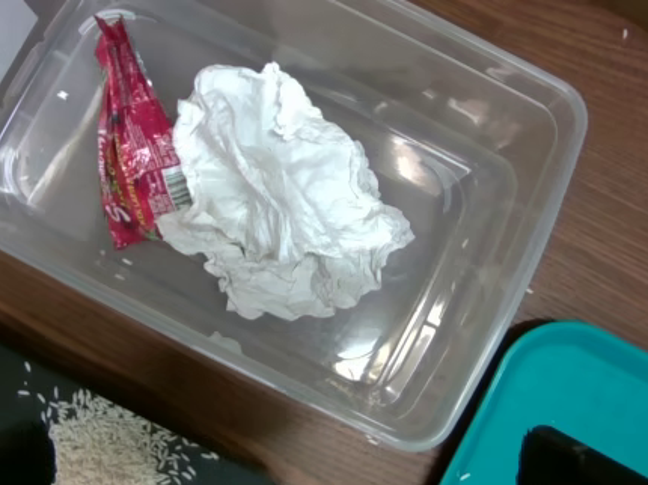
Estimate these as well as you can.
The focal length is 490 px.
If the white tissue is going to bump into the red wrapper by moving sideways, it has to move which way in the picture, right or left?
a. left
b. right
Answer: a
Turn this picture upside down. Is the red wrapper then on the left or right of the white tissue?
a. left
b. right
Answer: b
